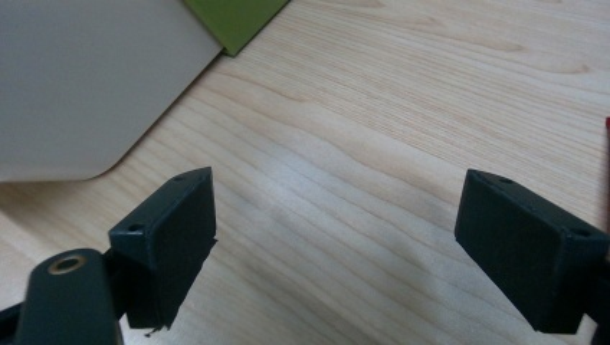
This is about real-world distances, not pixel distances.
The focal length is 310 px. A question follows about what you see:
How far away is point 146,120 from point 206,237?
3.14 inches

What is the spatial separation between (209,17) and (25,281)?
0.414ft

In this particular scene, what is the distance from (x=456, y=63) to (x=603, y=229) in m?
0.10

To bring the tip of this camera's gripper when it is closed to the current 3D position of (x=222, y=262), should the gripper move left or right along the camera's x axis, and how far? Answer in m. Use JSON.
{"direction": "left", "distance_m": 0.039}

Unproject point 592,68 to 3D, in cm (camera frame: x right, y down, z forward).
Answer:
(15.3, -5.5, 16.6)

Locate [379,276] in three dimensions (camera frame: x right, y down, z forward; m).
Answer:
(0.027, 0.038, 0.112)

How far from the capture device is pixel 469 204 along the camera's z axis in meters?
0.09

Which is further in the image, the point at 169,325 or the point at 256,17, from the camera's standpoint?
the point at 256,17

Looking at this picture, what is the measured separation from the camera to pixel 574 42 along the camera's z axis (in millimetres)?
176

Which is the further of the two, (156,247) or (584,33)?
(584,33)

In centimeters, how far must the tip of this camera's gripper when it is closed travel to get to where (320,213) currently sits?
1.6

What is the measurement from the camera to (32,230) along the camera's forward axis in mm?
122

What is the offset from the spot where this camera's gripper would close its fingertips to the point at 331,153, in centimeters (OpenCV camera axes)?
(0.3, -1.5, 2.7)

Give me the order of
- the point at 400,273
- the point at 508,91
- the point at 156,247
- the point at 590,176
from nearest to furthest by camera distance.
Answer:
1. the point at 156,247
2. the point at 400,273
3. the point at 590,176
4. the point at 508,91

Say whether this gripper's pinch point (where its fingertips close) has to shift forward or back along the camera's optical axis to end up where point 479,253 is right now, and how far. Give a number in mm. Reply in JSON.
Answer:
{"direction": "back", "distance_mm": 26}

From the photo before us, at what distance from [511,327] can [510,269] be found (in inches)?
1.75

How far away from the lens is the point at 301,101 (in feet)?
0.51

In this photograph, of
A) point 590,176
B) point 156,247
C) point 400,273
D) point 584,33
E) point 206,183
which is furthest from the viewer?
point 584,33

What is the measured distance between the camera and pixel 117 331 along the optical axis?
0.151ft

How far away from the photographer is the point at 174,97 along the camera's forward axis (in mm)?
150

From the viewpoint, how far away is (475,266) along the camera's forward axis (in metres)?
0.11

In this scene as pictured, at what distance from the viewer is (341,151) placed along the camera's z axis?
0.14m

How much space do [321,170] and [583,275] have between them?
90 millimetres

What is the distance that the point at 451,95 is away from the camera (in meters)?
0.16

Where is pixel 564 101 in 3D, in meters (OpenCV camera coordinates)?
(0.129, -0.035, 0.154)

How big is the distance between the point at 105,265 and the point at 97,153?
0.270 ft

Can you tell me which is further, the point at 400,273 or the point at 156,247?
the point at 400,273
